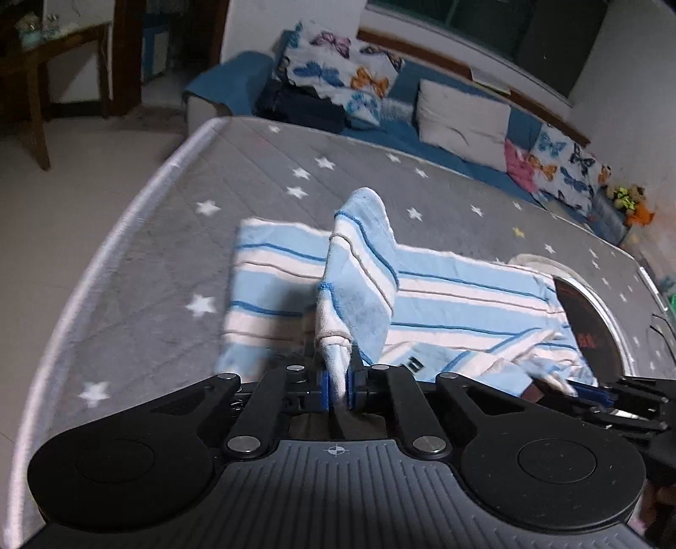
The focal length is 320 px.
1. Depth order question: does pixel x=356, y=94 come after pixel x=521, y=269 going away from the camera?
Yes.
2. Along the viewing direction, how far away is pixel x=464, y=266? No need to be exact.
35 cm.
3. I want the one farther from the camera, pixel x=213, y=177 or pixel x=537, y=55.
Pixel x=537, y=55.
